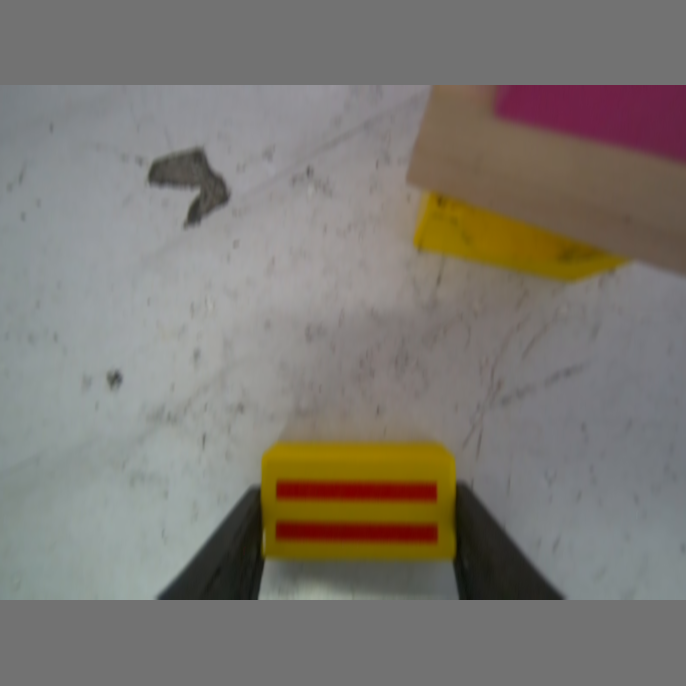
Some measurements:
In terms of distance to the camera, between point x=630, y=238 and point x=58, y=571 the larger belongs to point x=58, y=571.
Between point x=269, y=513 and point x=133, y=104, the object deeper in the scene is point x=133, y=104.
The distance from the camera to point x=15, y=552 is 0.108m.
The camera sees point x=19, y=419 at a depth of 0.110m.
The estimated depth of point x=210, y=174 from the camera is 0.109m.
